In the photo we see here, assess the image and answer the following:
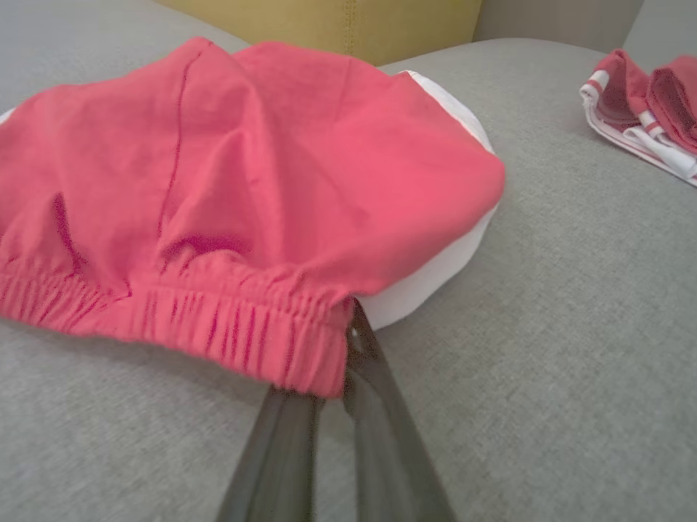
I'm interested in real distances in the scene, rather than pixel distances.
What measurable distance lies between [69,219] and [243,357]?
0.305 feet

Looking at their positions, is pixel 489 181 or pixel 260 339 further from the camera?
pixel 489 181

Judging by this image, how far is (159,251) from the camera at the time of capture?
10.0cm

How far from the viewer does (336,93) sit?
0.204 metres

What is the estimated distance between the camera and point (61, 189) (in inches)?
4.98

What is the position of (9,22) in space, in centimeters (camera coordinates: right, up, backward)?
(-47.1, 33.4, -45.6)

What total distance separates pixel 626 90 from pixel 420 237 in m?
0.210

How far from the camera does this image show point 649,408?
0.378 ft

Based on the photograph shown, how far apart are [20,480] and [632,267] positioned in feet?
0.768

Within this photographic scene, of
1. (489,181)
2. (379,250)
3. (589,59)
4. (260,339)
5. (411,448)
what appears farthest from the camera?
(589,59)

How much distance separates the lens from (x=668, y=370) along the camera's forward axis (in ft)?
0.411

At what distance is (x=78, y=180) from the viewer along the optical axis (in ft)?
0.412

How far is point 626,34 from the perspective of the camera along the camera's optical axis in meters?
0.655

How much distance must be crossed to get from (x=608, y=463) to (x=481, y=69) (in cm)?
34.1

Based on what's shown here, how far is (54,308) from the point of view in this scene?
0.113m

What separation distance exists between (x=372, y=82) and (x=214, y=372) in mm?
177

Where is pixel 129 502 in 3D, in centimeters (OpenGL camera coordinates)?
(-5.9, -6.5, -8.7)

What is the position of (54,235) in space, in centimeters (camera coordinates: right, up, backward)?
(-10.5, 0.9, -11.9)

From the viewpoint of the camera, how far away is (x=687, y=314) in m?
0.143

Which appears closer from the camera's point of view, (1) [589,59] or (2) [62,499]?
(2) [62,499]

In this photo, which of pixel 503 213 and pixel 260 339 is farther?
pixel 503 213

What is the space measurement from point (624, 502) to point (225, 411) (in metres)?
0.118

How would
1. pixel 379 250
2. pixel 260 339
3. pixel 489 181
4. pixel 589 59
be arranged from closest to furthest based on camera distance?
pixel 260 339 → pixel 379 250 → pixel 489 181 → pixel 589 59
